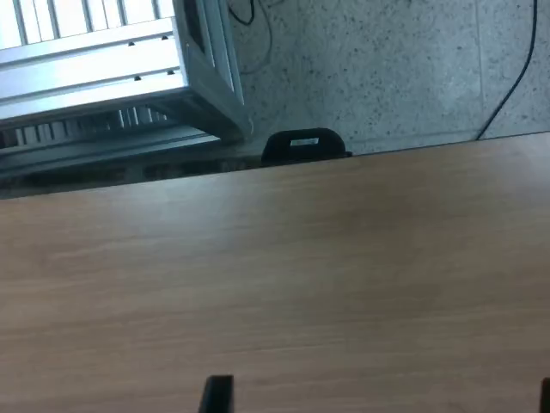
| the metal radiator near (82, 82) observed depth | 17.6 inches |
